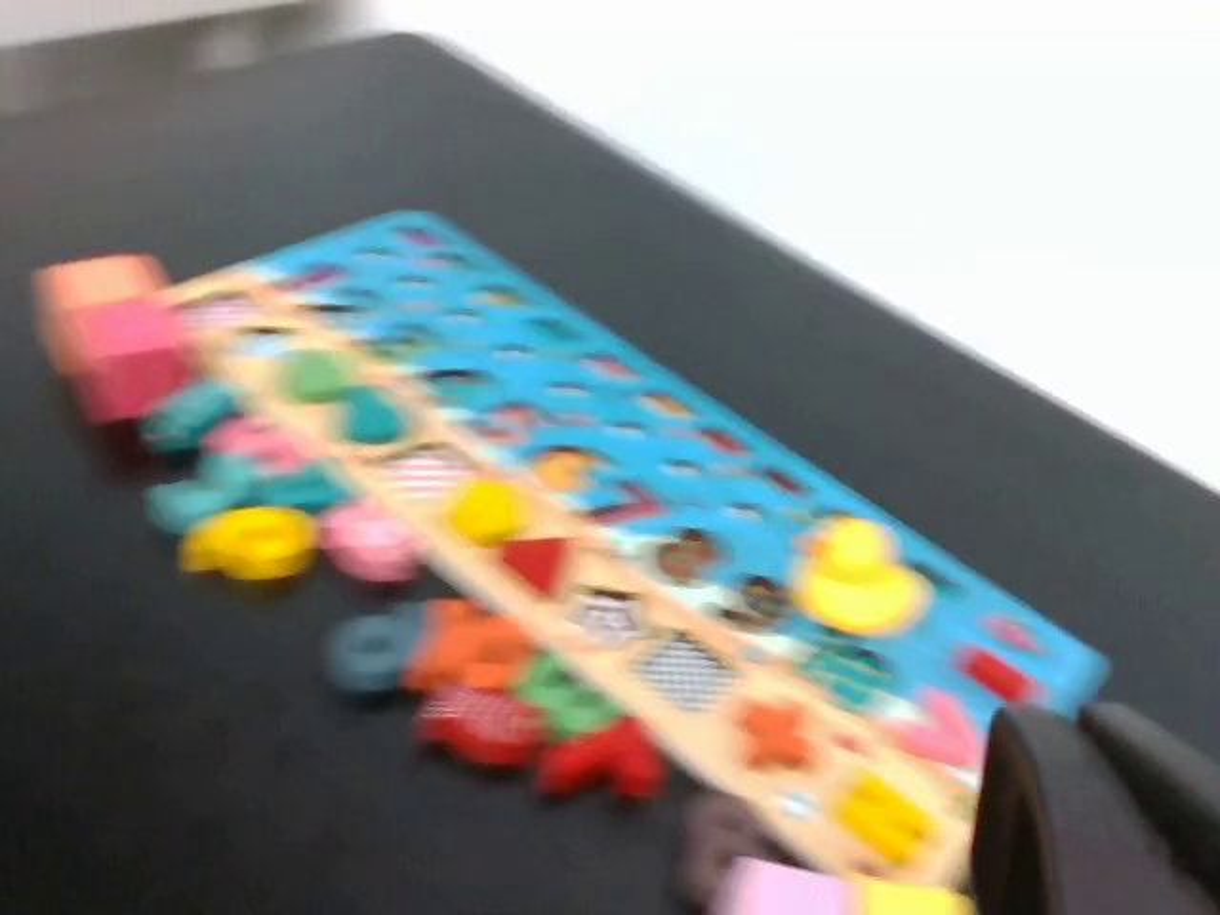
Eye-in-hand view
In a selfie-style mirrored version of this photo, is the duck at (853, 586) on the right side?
no

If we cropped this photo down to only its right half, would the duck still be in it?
yes

